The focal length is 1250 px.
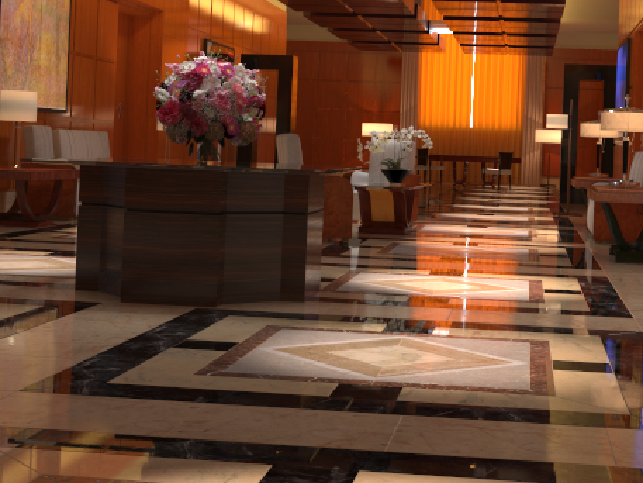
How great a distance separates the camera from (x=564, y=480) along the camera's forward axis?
338 cm

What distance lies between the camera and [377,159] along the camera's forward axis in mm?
14524

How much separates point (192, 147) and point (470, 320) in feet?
6.16

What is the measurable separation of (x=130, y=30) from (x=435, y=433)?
15.0 meters

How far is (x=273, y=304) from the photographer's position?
6.83 metres

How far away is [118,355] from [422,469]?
1.98 m

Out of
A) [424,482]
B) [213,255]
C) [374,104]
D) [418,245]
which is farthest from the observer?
[374,104]

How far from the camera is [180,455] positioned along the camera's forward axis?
3.55 metres

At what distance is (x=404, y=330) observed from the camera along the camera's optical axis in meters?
6.05

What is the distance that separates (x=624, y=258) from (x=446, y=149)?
23.8 m

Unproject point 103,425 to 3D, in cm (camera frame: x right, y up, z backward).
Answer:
(-66, -55, -388)

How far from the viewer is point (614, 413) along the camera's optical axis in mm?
4268

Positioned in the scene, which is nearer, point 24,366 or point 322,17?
point 24,366

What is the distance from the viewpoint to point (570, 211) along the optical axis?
18.9 meters

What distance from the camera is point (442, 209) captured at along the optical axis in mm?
18313

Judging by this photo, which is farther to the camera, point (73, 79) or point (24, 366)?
point (73, 79)

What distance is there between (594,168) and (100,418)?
100.0 ft

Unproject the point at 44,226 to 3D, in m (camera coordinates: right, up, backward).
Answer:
(-2.61, 0.16, -11.98)

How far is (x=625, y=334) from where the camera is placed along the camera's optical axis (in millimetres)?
6135

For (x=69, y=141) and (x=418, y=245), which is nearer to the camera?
(x=418, y=245)

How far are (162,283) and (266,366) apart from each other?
1.85 m

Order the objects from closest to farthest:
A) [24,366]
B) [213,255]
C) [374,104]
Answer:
[24,366] < [213,255] < [374,104]

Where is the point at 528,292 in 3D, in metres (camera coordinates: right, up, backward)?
(1.30, -0.32, -7.84)
